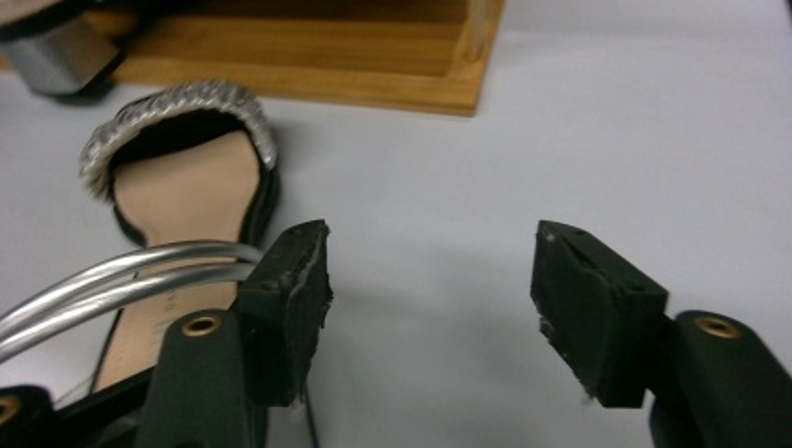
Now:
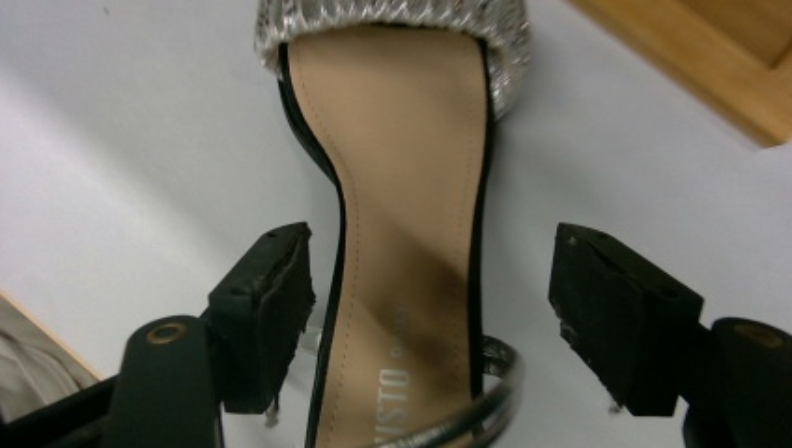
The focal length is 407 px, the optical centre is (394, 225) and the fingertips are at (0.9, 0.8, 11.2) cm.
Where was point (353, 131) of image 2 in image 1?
[163, 213]
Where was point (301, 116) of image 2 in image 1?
[127, 219]
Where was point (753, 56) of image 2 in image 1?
[428, 76]
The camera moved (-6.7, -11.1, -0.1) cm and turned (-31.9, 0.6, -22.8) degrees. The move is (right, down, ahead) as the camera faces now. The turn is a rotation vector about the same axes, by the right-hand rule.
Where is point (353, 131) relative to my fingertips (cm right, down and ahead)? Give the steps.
Same point in image 1: (163, 213)
Lens distortion: small
With the camera's turn undone = (163, 213) rotated by (31.9, -0.6, 22.8) degrees = (174, -169)
Parallax in y = -169 - 131 = -300 px
Pixels from centre = -169 - 225 = -394 px
Depth = (focal length * move down - pixels from centre * move ahead) / parallax = (407 * (-11.1) - (-394) * (-0.1)) / (-300) = (-4517.7 - 39.4) / (-300) = -4557.1 / (-300) = 15.2 cm
Right of the camera = (x - centre x) * depth / focal length = (353 - 394) * 15.2 / 407 = -1.5 cm
Down from the camera = (y - centre y) * depth / focal length = (131 - 225) * 15.2 / 407 = -3.5 cm
Offset = (right, down, depth) - fingertips = (-1.5, -3.5, 15.2) - (0.9, 0.8, 11.2) = (-2.4, -4.3, 4.0) cm
Would closing now pinch that exact spot? no
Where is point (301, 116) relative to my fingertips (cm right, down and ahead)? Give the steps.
Same point in image 1: (127, 219)
Lens distortion: small
With the camera's turn undone = (127, 219) rotated by (31.9, -0.6, 22.8) degrees = (127, -182)
Parallax in y = -182 - 116 = -298 px
Pixels from centre = -182 - 225 = -407 px
Depth = (focal length * move down - pixels from centre * move ahead) / parallax = (407 * (-11.1) - (-407) * (-0.1)) / (-298) = (-4517.7 - 40.7) / (-298) = -4558.4 / (-298) = 15.3 cm
Right of the camera = (x - centre x) * depth / focal length = (301 - 394) * 15.3 / 407 = -3.5 cm
Down from the camera = (y - centre y) * depth / focal length = (116 - 225) * 15.3 / 407 = -4.1 cm
Offset = (right, down, depth) - fingertips = (-3.5, -4.1, 15.3) - (0.9, 0.8, 11.2) = (-4.4, -4.9, 4.1) cm
Would closing now pinch that exact spot? no
